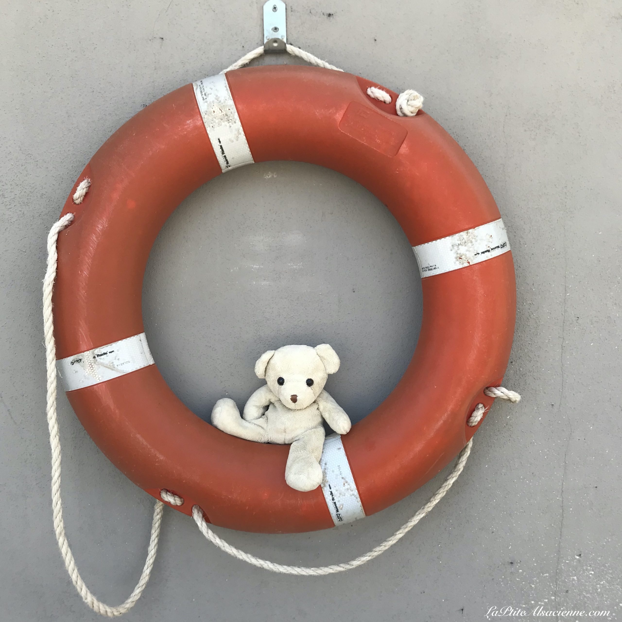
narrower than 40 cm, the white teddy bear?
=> Yes
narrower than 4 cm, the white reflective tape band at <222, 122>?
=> No
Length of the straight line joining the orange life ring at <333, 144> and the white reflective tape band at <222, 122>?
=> 18 cm
